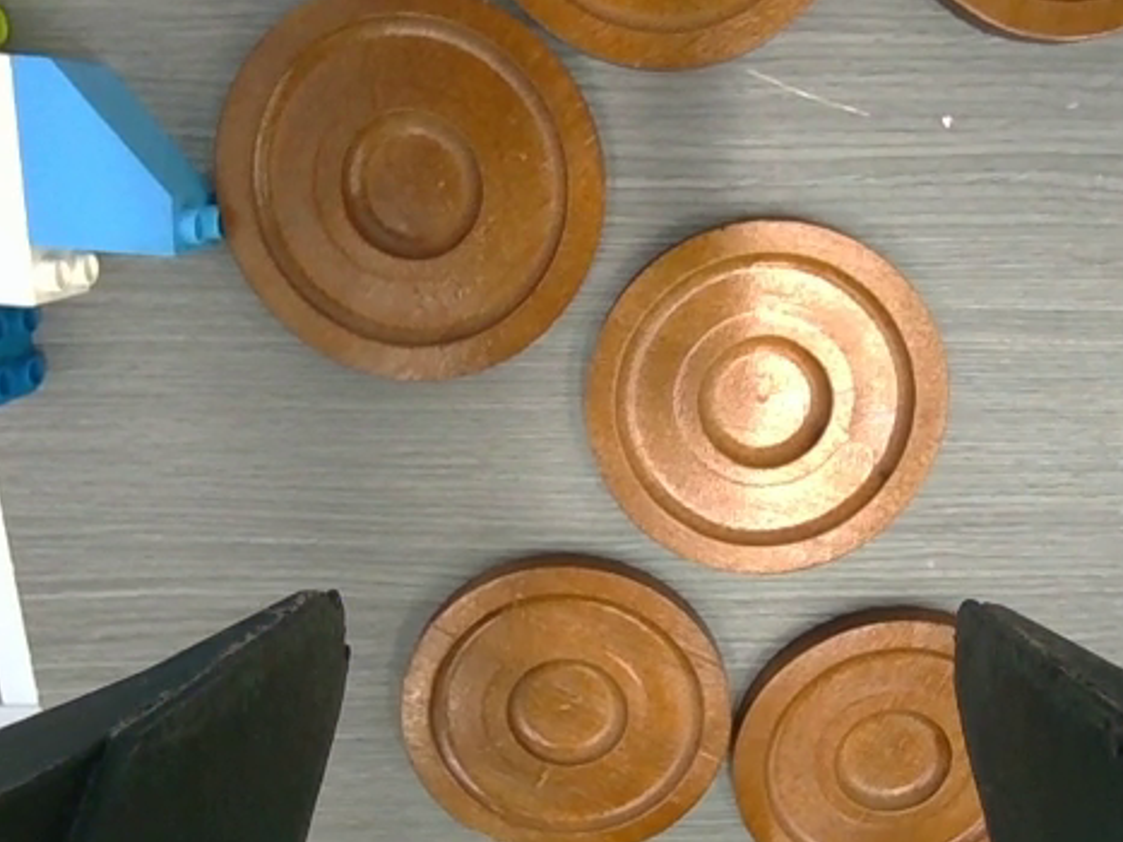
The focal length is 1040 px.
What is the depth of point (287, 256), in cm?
29.9
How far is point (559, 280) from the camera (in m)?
0.302
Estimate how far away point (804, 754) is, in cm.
35.6
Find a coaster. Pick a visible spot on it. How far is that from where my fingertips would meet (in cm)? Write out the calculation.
Where the fingertips would meet: pixel (645, 612), depth ~ 14.9 cm
Coaster: pixel (412, 174), depth ~ 29.5 cm
Forward = object depth - fingertip depth = 29.5 - 14.9 = 14.6 cm
Right of the fingertips ~ -6.9 cm
Down from the fingertips ~ -10.7 cm
Straight-line distance = sqrt(forward**2 + right**2 + down**2) = sqrt(14.6**2 + (-6.9)**2 + (-10.7)**2) = 19.4 cm
